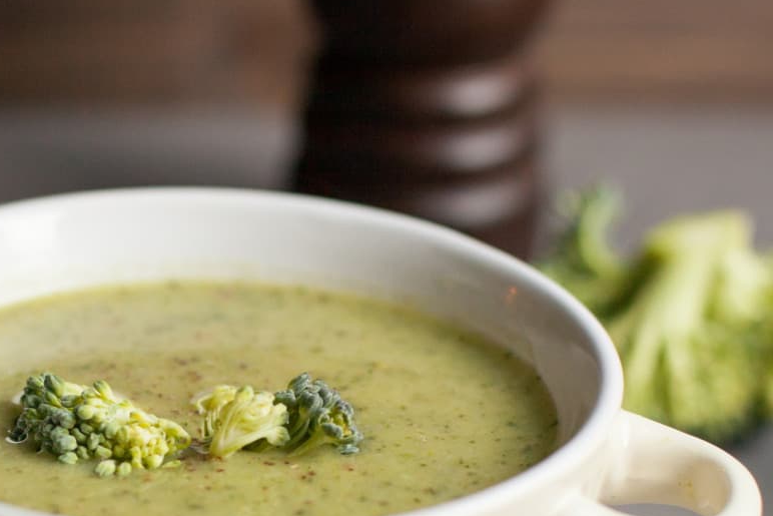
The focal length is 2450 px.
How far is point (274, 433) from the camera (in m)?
0.388
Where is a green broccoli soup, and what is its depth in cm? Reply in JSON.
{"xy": [208, 406], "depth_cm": 40.4}
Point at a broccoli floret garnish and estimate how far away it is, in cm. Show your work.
Location: (94, 427)
Opposite edges: (21, 407), (183, 449)
Size in the image = √((183 - 21)² + (449 - 407)²) = 167 px
Real size ≈ 2.7 cm
Distance from the camera = focal length × real size / size in the image = 2450 × 2.7 / 167 = 39.6 cm
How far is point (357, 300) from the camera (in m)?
0.460
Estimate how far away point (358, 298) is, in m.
0.460
